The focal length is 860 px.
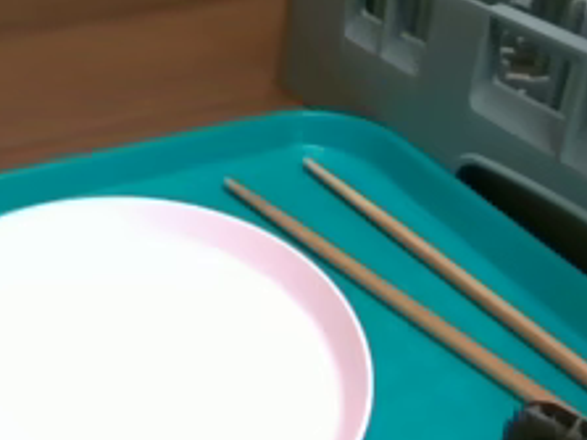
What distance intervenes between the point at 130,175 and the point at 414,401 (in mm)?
180

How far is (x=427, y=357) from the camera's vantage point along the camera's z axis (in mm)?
355

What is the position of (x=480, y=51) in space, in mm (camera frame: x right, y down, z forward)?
(83, -78, 417)

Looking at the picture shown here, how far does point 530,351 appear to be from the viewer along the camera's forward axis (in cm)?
36.3

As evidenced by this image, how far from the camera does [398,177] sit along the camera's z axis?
1.493 ft

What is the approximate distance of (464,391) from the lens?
0.342m

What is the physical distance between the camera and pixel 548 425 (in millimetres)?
97

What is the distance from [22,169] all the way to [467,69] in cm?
21.7

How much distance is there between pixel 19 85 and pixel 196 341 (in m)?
0.263

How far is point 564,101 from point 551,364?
0.366ft

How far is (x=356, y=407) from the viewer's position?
1.002 ft

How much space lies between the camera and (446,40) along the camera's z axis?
0.432m

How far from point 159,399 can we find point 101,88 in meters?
0.269

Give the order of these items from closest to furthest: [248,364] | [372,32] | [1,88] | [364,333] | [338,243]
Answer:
[248,364], [364,333], [338,243], [372,32], [1,88]

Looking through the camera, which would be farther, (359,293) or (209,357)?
(359,293)

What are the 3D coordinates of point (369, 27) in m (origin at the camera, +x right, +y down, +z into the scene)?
(0.040, -0.105, 0.479)

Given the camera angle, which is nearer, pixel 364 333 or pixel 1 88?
pixel 364 333

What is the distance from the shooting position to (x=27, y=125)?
48.3 centimetres

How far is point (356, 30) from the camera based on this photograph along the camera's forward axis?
48.8cm

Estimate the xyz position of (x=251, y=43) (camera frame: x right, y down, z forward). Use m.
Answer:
(-0.029, -0.122, 0.594)

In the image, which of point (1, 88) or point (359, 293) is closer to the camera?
point (359, 293)

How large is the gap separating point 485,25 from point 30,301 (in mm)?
238

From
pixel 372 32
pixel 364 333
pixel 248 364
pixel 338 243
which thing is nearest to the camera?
pixel 248 364
